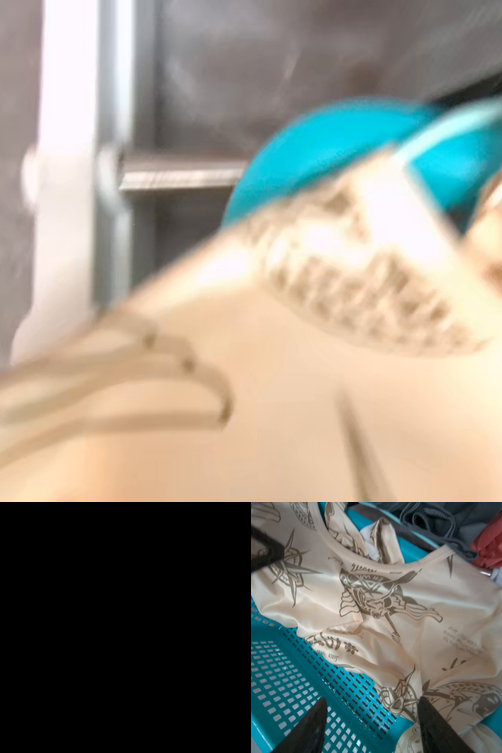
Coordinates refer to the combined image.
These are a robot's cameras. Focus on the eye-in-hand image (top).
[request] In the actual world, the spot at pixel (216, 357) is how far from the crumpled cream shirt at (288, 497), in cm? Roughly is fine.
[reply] 3 cm
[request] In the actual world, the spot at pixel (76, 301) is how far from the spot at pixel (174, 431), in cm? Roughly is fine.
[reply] 9 cm
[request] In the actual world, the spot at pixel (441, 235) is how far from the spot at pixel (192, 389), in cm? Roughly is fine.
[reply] 6 cm
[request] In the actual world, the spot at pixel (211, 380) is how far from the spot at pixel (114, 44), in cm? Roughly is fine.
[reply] 15 cm
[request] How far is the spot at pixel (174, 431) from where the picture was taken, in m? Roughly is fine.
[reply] 0.12 m
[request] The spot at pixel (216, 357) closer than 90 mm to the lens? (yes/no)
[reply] no
